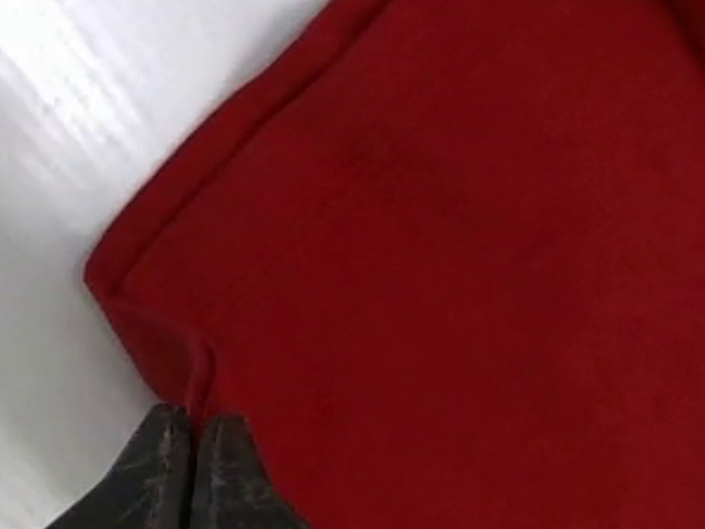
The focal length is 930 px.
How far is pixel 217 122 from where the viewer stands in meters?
0.201

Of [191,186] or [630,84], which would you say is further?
[630,84]

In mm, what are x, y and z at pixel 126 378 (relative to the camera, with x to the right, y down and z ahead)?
(-50, 25, 202)

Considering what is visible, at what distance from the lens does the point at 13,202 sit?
188mm

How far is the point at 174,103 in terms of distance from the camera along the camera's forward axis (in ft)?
0.651

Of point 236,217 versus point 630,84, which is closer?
point 236,217

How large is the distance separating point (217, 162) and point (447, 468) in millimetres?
96

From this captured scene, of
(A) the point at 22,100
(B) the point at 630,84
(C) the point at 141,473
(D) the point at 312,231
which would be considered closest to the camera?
(C) the point at 141,473

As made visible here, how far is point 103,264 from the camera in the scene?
7.73 inches

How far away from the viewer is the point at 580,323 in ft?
0.797

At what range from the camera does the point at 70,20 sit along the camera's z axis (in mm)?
188

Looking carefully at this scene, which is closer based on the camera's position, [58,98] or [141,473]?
[141,473]

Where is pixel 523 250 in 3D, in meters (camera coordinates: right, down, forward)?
(0.041, -0.003, 0.234)

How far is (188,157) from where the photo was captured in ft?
0.655

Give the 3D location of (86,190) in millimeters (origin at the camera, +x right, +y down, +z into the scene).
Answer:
(-56, -16, 193)

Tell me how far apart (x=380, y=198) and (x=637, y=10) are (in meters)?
0.079

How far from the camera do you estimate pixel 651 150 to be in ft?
0.799

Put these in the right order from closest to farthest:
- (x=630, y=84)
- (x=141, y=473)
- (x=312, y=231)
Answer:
1. (x=141, y=473)
2. (x=312, y=231)
3. (x=630, y=84)

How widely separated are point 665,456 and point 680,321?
3.7cm

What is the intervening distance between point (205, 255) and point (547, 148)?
0.088 metres

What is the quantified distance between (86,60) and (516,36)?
0.326 feet

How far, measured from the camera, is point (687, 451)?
0.262 m
